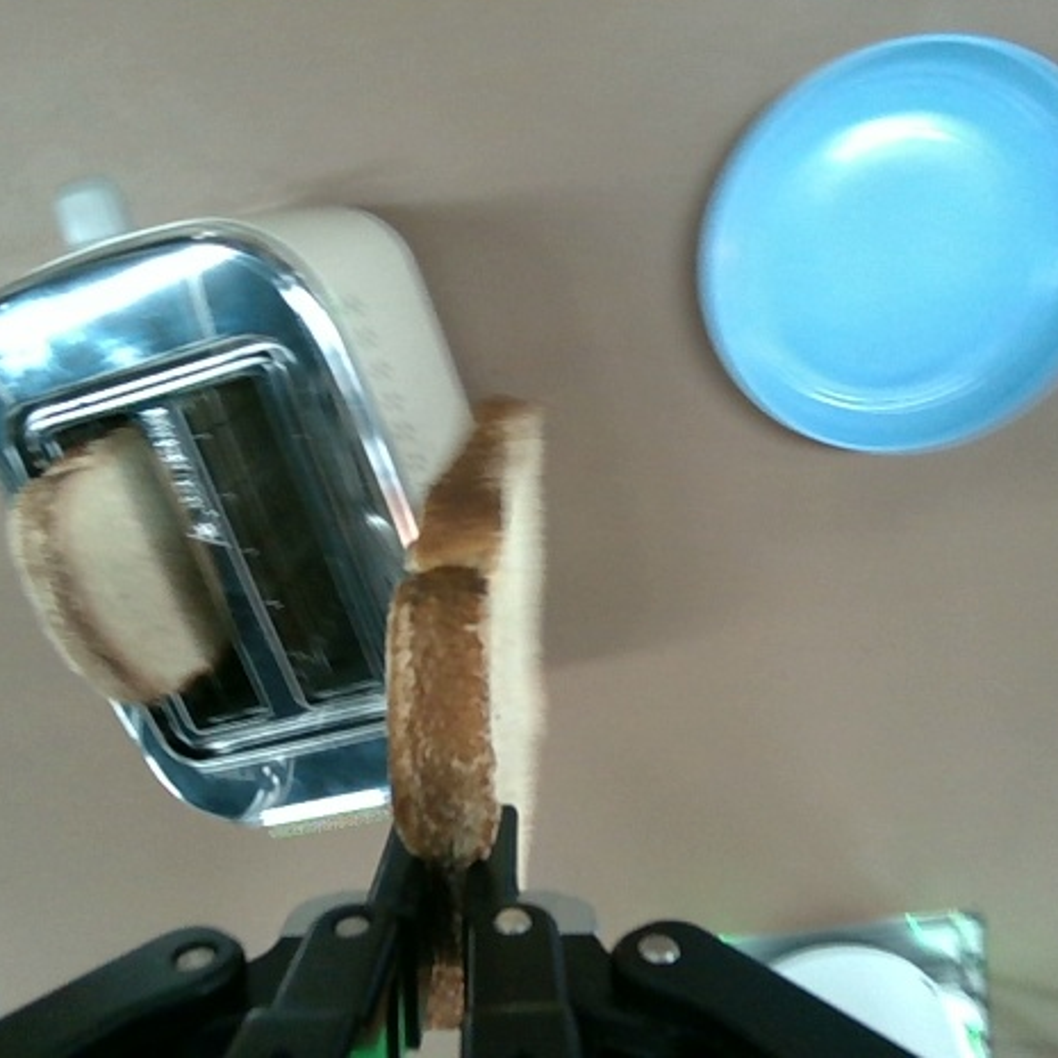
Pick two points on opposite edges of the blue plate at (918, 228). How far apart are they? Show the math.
True span ≈ 20.3 cm
Edge pixels: (777, 102), (1057, 382)
Apparent span = √((1057 − 777)² + (382 − 102)²) = 396 px
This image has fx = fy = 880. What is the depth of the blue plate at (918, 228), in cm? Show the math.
Depth = focal length × true span ÷ apparent span = 880 × 20.3 ÷ 396 = 45.1 cm
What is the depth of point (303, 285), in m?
0.304
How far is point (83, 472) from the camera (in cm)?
31.6
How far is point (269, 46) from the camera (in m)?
0.439
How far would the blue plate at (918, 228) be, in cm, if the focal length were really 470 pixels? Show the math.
Depth = focal length × true span ÷ apparent span = 470 × 20.3 ÷ 396 = 24.1 cm
